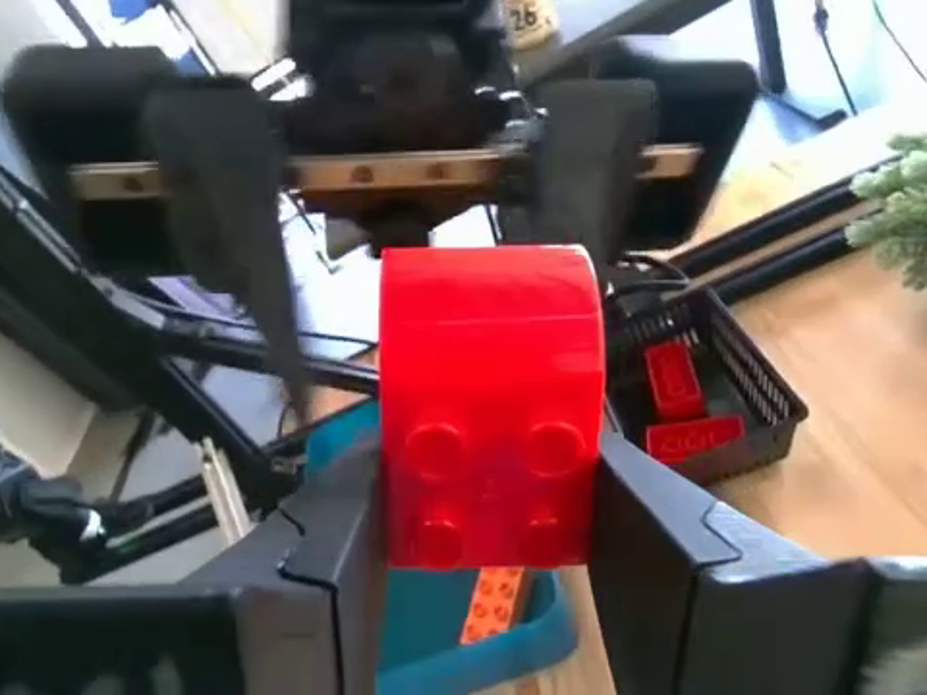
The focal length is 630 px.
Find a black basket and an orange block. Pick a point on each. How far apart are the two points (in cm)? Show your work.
Black basket: at (746, 389), depth ≈ 45.7 cm
Orange block: at (503, 587), depth ≈ 42.1 cm
Gap in the image plane ≈ 22.6 cm
Depth gap = 45.7 - 42.1 = 3.6 cm
Distance = √(gap in the image plane² + depth gap²) = √(22.6² + 3.6²) = 22.9 cm
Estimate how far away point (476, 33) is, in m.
0.16
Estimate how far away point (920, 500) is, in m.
0.36
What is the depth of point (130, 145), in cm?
15.0
